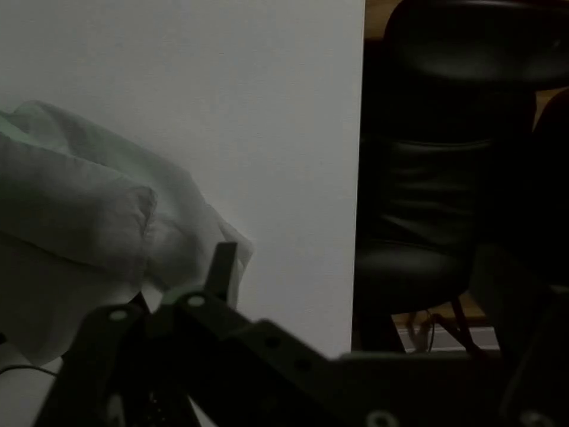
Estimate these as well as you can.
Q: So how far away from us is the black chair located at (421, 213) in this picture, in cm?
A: Around 83.4 centimetres
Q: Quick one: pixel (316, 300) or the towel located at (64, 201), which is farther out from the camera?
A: Pixel (316, 300)
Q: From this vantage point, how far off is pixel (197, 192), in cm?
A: Around 46.5 centimetres
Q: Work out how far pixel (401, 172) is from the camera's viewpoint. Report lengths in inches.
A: Around 31.4 inches
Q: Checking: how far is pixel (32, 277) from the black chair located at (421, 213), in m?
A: Around 0.651 metres
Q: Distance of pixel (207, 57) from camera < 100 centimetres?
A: Yes
